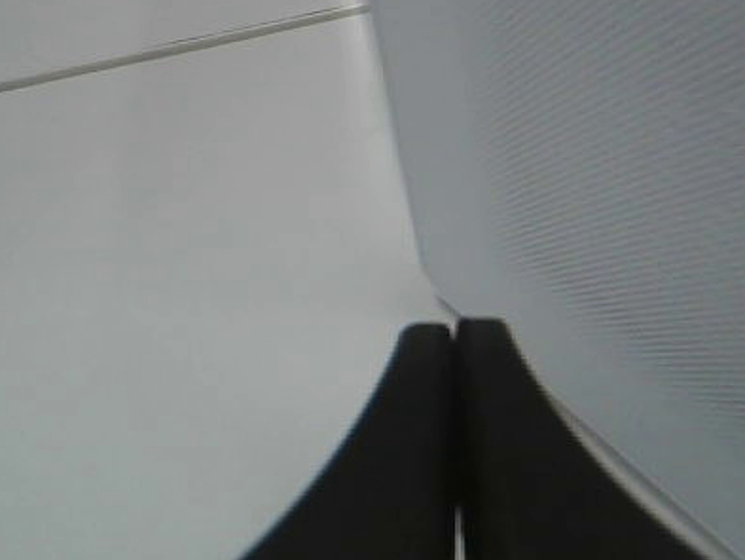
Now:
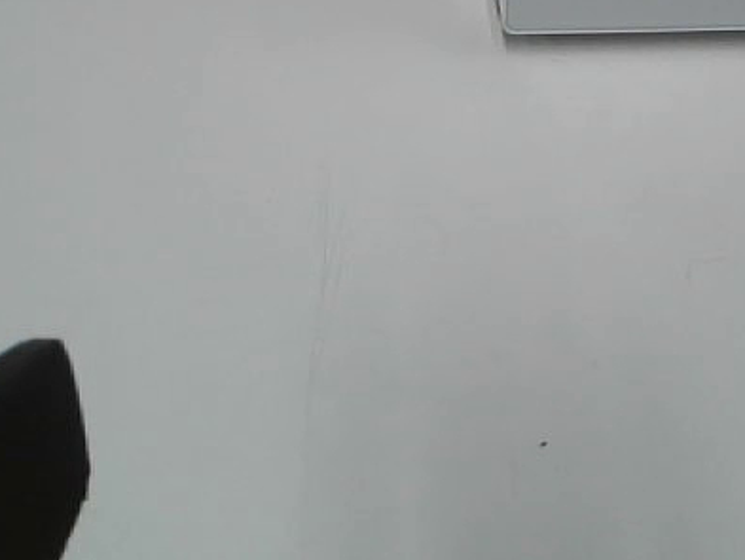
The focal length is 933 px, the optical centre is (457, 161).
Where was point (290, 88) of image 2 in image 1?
[158, 460]
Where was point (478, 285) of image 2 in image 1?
out of view
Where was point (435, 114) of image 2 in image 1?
hidden
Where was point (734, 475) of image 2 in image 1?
out of view
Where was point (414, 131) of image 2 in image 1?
hidden
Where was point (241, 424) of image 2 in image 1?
out of view
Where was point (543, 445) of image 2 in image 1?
out of view
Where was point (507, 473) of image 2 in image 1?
out of view
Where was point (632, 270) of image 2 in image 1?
out of view
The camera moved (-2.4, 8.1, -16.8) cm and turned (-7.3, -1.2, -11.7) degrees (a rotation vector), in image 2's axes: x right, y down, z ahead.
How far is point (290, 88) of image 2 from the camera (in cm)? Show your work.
In image 1: (158, 460)
Lens distortion: small
With the camera's turn undone = (158, 460) rotated by (7.3, 1.2, 11.7) degrees = (147, 271)
Parallax in y = 271 - 88 = 183 px
Pixels from centre = 271 - 161 = 110 px
Depth = (focal length * move down - pixels from centre * move ahead) / parallax = (933 * 8.1 - 110 * (-16.8)) / 183 = (7557.3 - (-1848)) / 183 = 9405.3 / 183 = 51.4 cm
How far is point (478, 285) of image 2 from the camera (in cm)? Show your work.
In image 1: out of view, so can't triangulate
Depth by eye: about 43.0 cm
